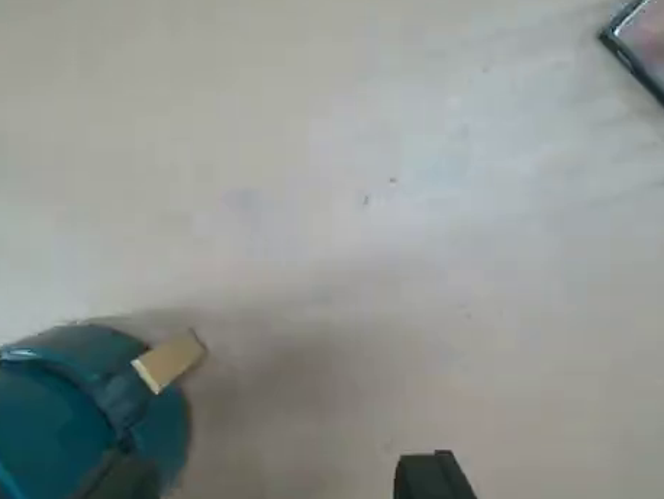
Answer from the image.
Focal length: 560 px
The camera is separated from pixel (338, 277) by 58.6 cm.
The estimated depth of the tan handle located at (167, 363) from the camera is 54.4 cm.
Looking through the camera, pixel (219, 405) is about 60.1 cm away.
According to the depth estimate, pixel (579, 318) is 57.5 cm from the camera.
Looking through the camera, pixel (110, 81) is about 58.5 cm away.
